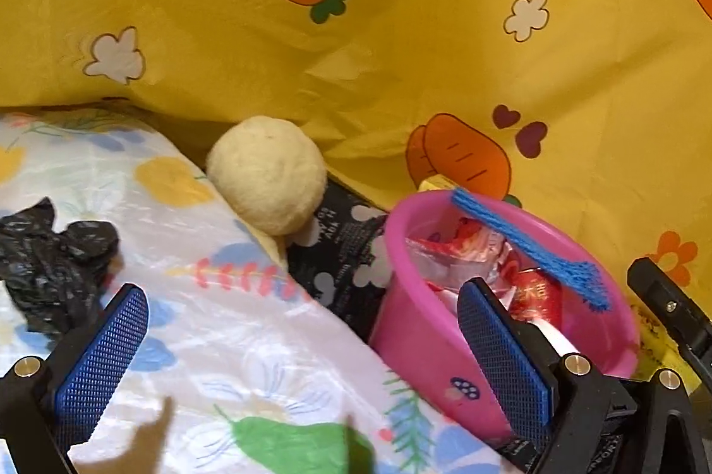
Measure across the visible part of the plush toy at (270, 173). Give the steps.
True size: about 13.8 cm
Opposite edges: (227, 130), (311, 214)
Apparent size = sqrt((311 - 227)^2 + (214 - 130)^2) = 119 px
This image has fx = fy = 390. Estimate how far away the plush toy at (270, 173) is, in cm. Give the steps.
Distance from the camera = focal length * true size / apparent size = 390 * 13.8 / 119 = 45.2 cm
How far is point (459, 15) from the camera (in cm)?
45.5
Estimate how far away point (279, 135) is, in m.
0.433
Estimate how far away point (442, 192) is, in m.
0.345
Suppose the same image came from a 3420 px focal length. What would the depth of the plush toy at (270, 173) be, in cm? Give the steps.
Distance from the camera = focal length * true size / apparent size = 3420 * 13.8 / 119 = 396.6 cm
